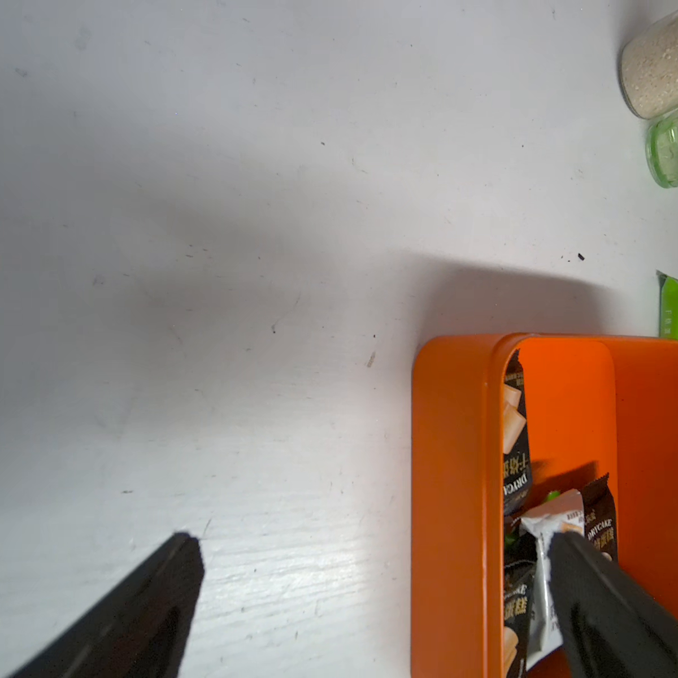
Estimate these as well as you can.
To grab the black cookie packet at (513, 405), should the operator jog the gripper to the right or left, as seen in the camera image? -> right
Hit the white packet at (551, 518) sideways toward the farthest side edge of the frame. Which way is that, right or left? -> left
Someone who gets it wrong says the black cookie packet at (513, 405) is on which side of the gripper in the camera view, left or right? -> left
